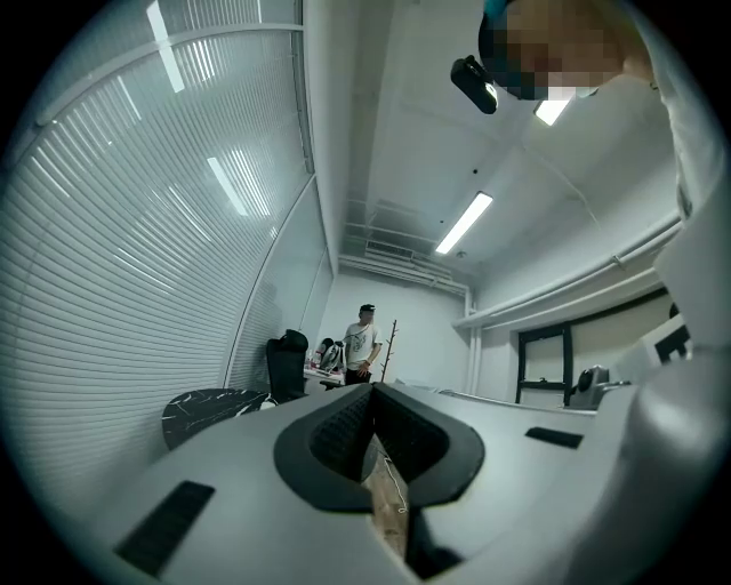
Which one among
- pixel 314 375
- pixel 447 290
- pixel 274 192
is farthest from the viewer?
pixel 447 290

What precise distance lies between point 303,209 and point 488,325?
11.309 feet

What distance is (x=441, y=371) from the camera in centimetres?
298.5

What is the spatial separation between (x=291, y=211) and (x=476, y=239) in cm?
290.2

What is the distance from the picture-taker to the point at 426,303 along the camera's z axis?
3508mm

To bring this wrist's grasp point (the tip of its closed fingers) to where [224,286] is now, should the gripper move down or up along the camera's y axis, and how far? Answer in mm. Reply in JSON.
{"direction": "up", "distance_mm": 90}

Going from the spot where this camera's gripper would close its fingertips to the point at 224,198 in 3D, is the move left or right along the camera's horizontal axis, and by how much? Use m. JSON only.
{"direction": "left", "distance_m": 0.601}

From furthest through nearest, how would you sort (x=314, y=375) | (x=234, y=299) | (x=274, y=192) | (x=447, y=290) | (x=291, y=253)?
(x=447, y=290) → (x=314, y=375) → (x=291, y=253) → (x=274, y=192) → (x=234, y=299)

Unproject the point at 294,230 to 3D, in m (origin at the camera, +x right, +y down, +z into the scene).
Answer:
(-0.573, -0.506, 1.257)

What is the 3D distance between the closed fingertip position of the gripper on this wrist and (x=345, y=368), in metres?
2.258

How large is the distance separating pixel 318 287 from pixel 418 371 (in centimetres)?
233.9

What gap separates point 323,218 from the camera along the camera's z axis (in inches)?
71.00

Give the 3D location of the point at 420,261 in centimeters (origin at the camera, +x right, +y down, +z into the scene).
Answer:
(106.2, -64.2, 323.7)

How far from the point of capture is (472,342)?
2.998 metres

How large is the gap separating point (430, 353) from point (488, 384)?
3.943 ft

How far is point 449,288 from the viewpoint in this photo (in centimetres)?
333.8

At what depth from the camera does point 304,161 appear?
107.3 cm

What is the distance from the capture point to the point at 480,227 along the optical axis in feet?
7.822

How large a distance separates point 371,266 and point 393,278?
24.35 inches

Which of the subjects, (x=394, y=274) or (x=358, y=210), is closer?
(x=358, y=210)

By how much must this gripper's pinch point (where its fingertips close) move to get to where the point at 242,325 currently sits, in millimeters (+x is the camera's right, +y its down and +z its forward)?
(-698, 121, 720)

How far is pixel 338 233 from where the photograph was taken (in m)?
2.712

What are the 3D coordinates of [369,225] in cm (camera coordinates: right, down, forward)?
(5.2, -117.3, 282.9)

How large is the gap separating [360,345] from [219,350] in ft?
5.576

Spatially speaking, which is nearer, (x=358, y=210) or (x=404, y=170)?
(x=404, y=170)

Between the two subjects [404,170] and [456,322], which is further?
[456,322]

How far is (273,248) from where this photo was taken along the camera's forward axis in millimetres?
1012
